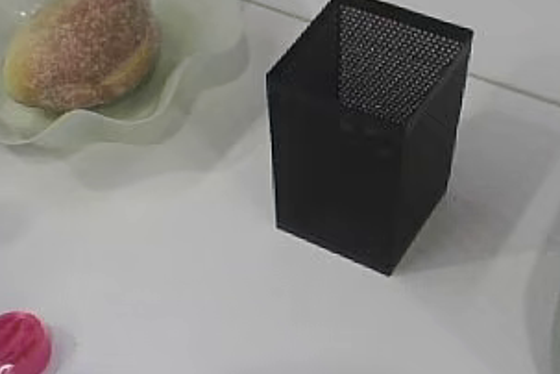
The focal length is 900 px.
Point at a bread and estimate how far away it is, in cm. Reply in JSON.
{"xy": [87, 47], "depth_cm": 52.7}
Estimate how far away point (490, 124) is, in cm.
53.6
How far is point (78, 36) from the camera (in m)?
0.525
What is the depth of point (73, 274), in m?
0.502
